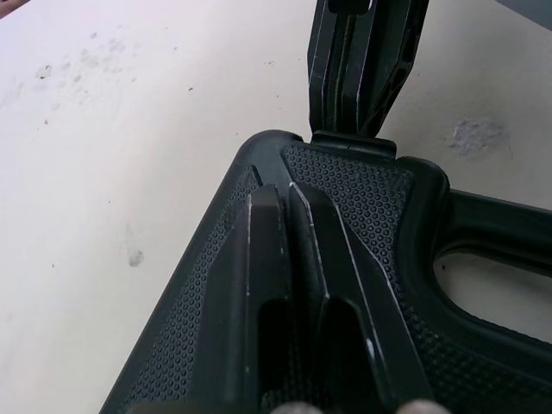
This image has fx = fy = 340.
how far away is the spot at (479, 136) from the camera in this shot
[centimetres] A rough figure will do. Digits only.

16

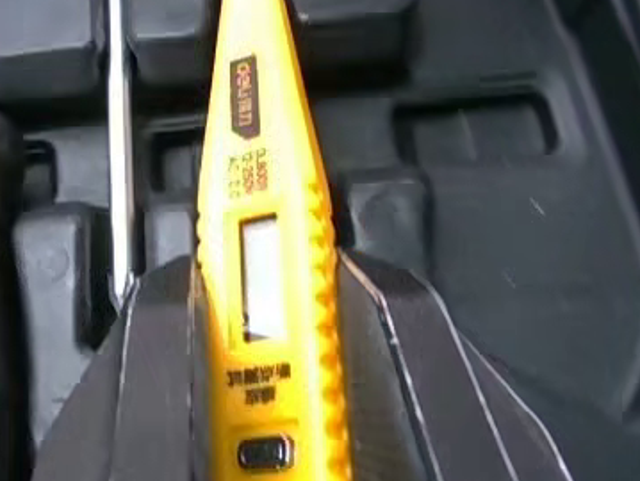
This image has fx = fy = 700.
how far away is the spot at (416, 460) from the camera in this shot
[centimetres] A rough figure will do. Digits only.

6

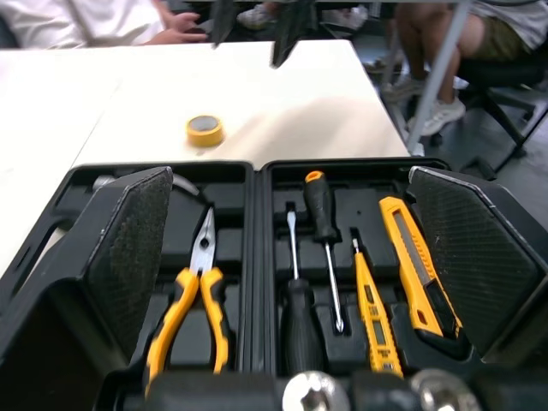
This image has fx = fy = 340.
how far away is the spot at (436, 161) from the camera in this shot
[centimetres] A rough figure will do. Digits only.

31

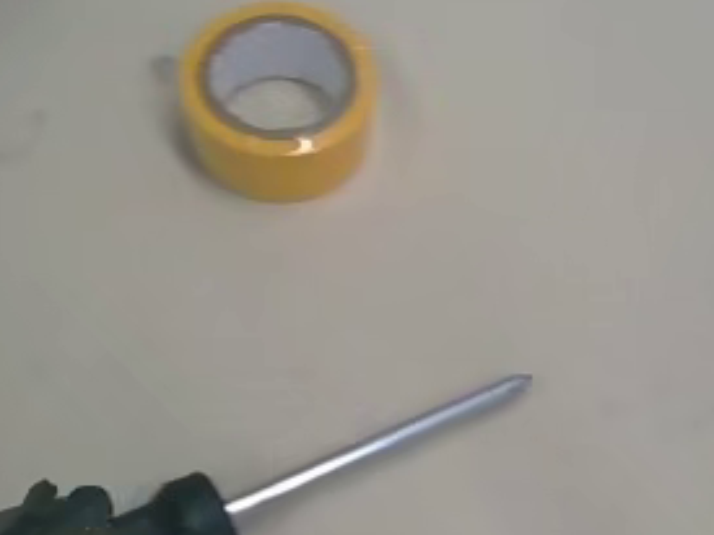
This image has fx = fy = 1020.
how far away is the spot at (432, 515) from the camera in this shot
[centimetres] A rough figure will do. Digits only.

21

